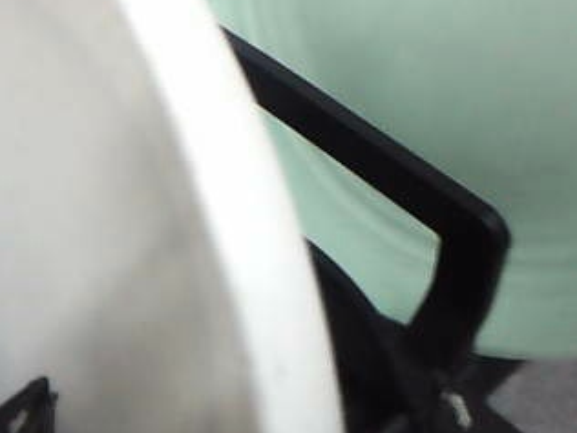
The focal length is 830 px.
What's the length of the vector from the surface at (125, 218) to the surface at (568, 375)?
~0.174 metres

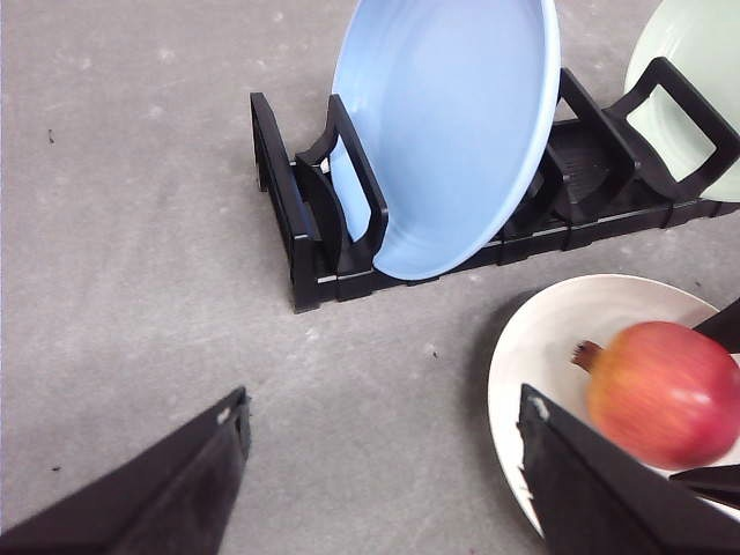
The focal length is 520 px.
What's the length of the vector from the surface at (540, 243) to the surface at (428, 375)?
~0.133 metres

